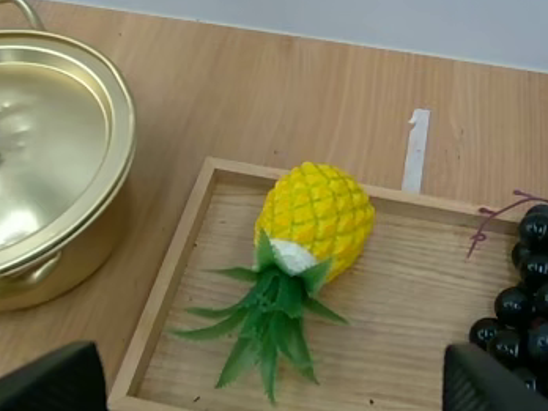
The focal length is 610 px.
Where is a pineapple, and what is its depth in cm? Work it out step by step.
Location: (315, 219)
Edge pixels: (227, 383), (360, 186)
Size in pixels = sqrt((360 - 227)^2 + (383 - 186)^2) = 238 px
Physical size ≈ 12.2 cm
Depth = focal length * physical size / size in pixels = 610 * 12.2 / 238 = 31.3 cm
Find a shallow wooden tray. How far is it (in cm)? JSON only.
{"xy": [410, 298], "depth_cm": 35.0}
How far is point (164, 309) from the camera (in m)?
0.332
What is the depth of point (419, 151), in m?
0.421
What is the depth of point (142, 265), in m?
0.366
